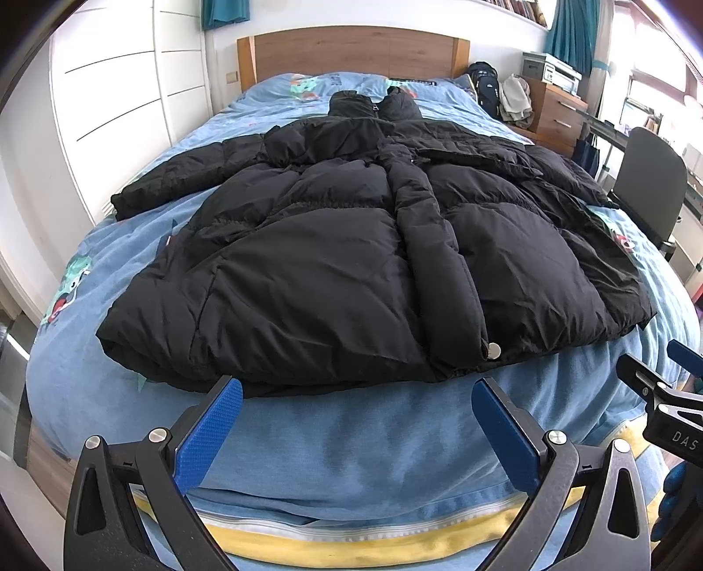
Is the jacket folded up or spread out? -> The jacket is spread out flat on the bed.
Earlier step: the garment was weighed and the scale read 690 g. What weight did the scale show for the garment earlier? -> The scale showed 690 g.
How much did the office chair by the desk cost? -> I can't tell the chair's price from the photo.
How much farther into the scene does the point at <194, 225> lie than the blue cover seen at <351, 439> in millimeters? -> 85
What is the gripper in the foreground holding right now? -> The gripper isn't holding anything.
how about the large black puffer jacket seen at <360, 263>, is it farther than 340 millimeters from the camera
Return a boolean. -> False
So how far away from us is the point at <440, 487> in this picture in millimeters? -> 176
